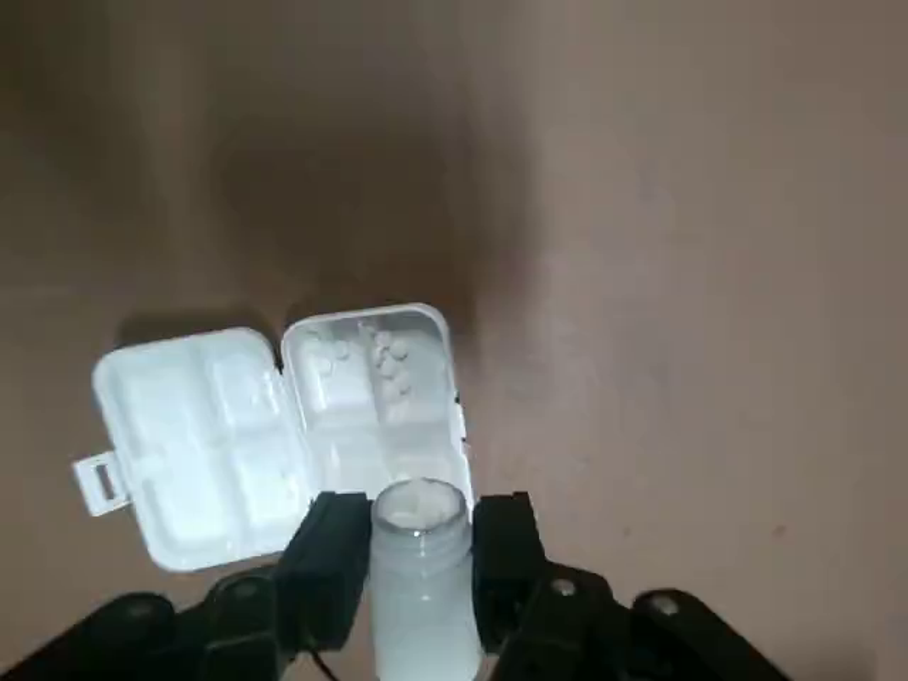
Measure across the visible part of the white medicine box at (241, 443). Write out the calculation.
Physical size ≈ 16.3 cm
Endpoints: (75, 473), (458, 405)
Size in the image = √((458 − 75)² + (473 − 405)²) = 389 px
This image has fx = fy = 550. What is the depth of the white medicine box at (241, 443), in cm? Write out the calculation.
Distance from the camera = focal length × physical size ÷ size in the image = 550 × 16.3 ÷ 389 = 23.0 cm
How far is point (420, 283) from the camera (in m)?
0.25
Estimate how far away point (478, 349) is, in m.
0.26
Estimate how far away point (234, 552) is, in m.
0.26
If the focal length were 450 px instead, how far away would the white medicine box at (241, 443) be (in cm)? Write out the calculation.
Distance from the camera = focal length × physical size ÷ size in the image = 450 × 16.3 ÷ 389 = 18.9 cm
